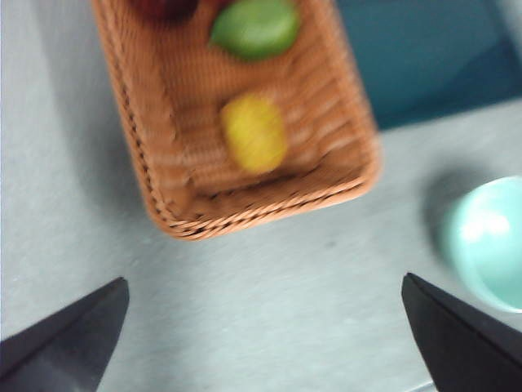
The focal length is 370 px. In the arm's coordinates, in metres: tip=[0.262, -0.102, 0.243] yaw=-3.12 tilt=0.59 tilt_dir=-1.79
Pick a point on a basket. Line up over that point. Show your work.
Basket: pixel (193, 131)
Where the gripper would land: (230, 279)
Offset right in the image ~ -0.037 m
Offset up in the image ~ 0.137 m
Image right, in the arm's axes = (cos(yaw), sin(yaw)) = (cos(-3.12), sin(-3.12)) = (-1.000, -0.022)
Image up, in the arm's axes = (-sin(yaw), cos(yaw)) = (0.022, -1.000)
Move = offset right * image right + offset up * image up = -0.037 * (-1.000, -0.022) + 0.137 * (0.022, -1.000) = (0.040, -0.136) m
Goal = tip + move = (0.262, -0.102) + (0.040, -0.136) = (0.302, -0.238) m
Distance to move = sqrt(0.040**2 + (-0.136)**2) = 0.142 m
Already lined up (within 0.02 m)? 0.142 >= 0.02, so no
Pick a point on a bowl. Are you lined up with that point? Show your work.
Bowl: pixel (489, 243)
Where the gripper would land: (230, 279)
Offset right in the image ~ 0.270 m
Offset up in the image ~ 0.034 m
Image right, in the arm's axes = (cos(yaw), sin(yaw)) = (cos(-3.12), sin(-3.12)) = (-1.000, -0.022)
Image up, in the arm's axes = (-sin(yaw), cos(yaw)) = (0.022, -1.000)
Move = offset right * image right + offset up * image up = 0.270 * (-1.000, -0.022) + 0.034 * (0.022, -1.000) = (-0.269, -0.040) m
Goal = tip + move = (0.262, -0.102) + (-0.269, -0.040) = (-0.007, -0.142) m
Distance to move = sqrt((-0.269)**2 + (-0.040)**2) = 0.272 m
Lined up (within 0.02 m)? 0.272 >= 0.02, so no
